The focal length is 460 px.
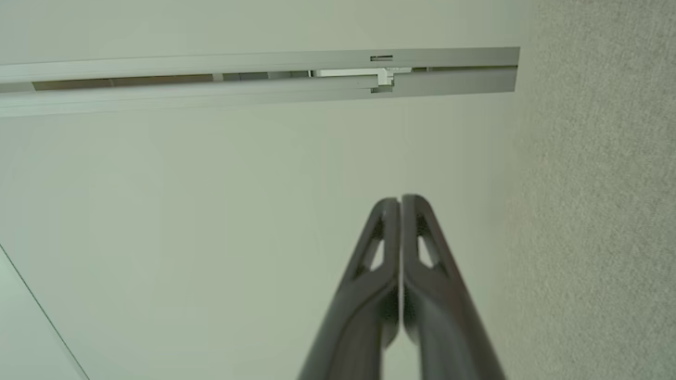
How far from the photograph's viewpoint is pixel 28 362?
3.900 feet

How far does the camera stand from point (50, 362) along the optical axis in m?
1.188

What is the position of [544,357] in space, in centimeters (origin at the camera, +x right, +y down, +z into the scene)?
(15.6, 12.7, 33.4)

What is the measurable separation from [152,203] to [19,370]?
0.696 metres

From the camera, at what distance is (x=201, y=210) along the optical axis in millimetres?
889

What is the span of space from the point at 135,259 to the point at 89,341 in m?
0.327

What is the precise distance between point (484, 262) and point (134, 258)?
2.337 ft

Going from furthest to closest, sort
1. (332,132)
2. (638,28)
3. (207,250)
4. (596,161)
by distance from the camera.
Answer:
(207,250) > (332,132) > (596,161) > (638,28)

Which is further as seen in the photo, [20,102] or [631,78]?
[20,102]

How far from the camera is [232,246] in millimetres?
936

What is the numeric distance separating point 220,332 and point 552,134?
3.161ft

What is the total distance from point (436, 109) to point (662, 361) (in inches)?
23.51

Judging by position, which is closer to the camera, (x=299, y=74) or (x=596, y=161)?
(x=596, y=161)

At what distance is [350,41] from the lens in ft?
2.289

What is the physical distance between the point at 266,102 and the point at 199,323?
57.8 cm

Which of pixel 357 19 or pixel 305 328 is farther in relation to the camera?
pixel 305 328

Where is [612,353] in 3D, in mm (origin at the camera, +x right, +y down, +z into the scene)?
(148, 89, 234)

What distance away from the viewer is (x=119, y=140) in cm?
81.2

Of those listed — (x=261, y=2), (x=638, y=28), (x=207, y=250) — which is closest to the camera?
(x=638, y=28)

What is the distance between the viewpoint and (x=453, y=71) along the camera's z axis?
71.7 centimetres

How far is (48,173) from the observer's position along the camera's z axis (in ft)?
2.810

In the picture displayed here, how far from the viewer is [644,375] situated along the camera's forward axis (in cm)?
20.6

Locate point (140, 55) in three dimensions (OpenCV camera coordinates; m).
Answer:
(-0.302, -0.208, 0.727)
